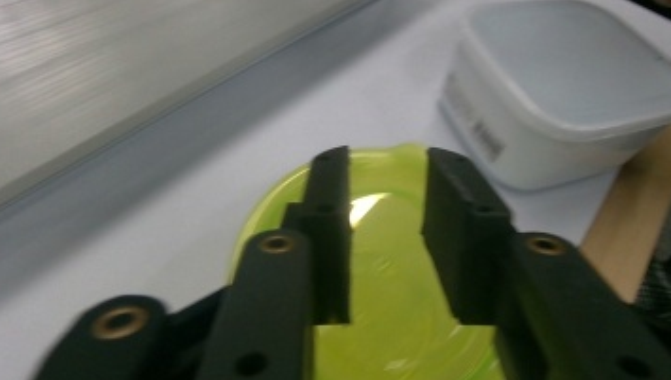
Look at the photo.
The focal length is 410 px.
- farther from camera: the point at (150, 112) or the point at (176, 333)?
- The point at (150, 112).
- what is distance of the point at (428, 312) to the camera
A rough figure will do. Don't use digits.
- One hundred eighty-five millimetres.
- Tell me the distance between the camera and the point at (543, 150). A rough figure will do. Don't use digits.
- Two hundred fourteen millimetres.
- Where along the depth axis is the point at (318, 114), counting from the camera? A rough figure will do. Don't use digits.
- Two hundred seventy-five millimetres.
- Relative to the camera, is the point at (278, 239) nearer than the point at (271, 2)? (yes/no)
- Yes.
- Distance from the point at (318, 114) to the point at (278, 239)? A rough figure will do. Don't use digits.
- Two hundred six millimetres.
